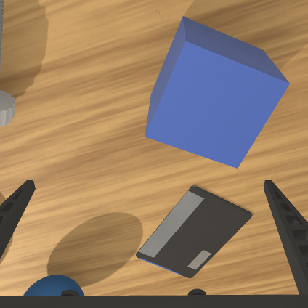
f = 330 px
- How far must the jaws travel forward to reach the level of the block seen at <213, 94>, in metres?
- 0.011 metres
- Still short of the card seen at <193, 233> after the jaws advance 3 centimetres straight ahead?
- Yes
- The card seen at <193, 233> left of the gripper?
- No
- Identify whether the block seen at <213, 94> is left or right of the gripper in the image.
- Right
